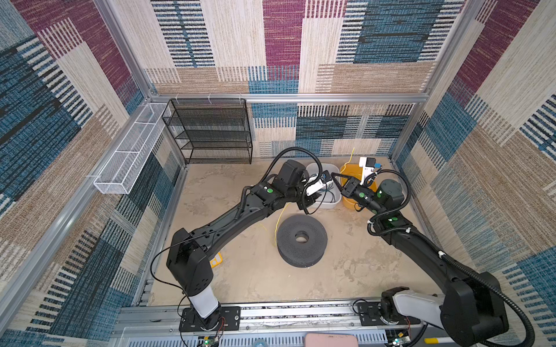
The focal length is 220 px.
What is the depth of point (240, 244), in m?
0.922
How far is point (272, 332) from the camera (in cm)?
72.7
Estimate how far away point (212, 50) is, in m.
0.826
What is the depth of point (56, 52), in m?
0.565
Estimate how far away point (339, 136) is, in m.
1.193
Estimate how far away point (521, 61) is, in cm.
60.7
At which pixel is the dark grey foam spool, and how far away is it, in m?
(293, 253), 0.824 m
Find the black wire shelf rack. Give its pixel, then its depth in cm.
(205, 131), 112.3 cm
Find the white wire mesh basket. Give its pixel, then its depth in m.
(118, 176), 0.709 m
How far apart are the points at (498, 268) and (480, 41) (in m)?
0.739
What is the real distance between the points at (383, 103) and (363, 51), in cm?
28.7
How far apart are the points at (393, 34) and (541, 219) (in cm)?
72.9
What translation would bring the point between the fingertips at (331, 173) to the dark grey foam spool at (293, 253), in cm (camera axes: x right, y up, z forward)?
-12.6, -29.7, 6.4
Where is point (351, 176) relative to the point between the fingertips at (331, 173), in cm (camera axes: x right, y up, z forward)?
5.4, -1.1, -5.4
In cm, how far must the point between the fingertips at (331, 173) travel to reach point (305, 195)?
14.1
